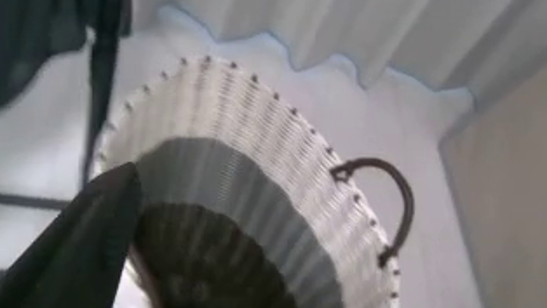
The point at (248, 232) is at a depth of 3.2 feet.
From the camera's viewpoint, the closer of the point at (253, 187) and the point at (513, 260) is the point at (253, 187).
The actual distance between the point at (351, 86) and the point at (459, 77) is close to 1.1 feet.
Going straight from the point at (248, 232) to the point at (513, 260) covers 2.2 feet.
